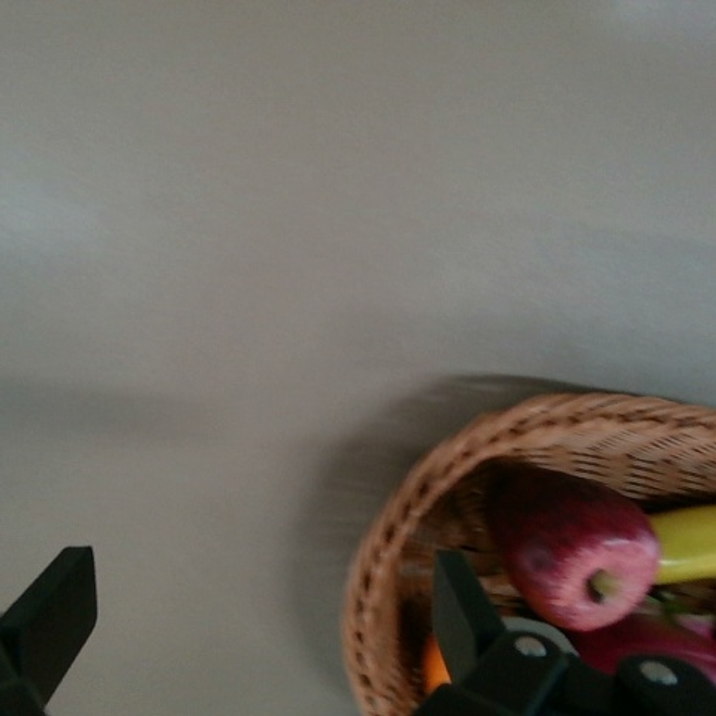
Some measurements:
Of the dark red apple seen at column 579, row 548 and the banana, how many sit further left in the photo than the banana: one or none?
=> one
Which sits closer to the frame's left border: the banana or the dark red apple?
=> the dark red apple
